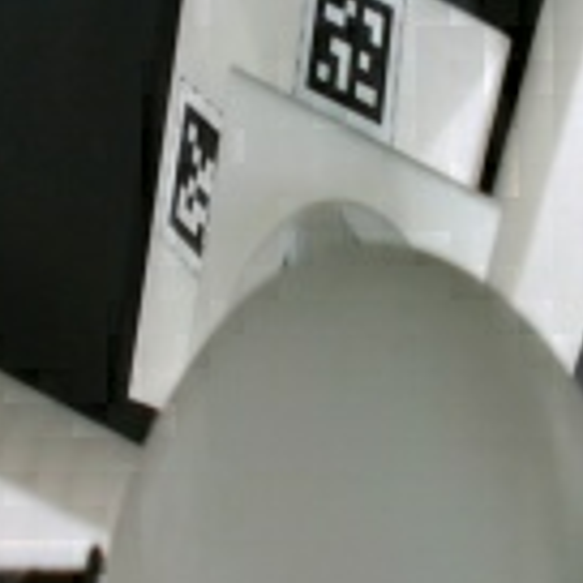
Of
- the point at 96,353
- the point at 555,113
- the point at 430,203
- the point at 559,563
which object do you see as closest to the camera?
the point at 559,563

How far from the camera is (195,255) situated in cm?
17.9

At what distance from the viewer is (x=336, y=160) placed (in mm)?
134

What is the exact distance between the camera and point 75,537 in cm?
18.7

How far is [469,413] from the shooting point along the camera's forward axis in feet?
0.211

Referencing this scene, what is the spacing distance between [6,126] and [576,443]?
0.171 m

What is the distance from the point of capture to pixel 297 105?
132 millimetres

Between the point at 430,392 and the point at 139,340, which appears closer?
the point at 430,392

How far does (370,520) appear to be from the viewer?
6.1 centimetres

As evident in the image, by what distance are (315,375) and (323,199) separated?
2.79 inches

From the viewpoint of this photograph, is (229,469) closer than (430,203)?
Yes

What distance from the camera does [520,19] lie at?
7.53 inches

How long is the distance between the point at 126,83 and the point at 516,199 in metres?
0.108

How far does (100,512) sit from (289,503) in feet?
0.473

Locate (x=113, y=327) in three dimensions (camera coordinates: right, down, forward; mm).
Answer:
(-53, 6, 206)

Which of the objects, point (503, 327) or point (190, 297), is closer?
point (503, 327)

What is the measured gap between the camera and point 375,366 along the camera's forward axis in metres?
0.065

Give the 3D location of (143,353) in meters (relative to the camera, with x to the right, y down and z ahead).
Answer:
(-0.041, 0.010, 0.192)

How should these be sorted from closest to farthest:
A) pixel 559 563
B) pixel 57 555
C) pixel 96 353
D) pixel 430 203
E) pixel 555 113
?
pixel 559 563
pixel 430 203
pixel 555 113
pixel 57 555
pixel 96 353

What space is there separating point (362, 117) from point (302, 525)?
11.9 centimetres

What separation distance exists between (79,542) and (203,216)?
0.200 feet

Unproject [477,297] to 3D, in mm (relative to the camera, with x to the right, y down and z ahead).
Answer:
(20, 0, 70)

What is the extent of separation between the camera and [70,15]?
189 millimetres
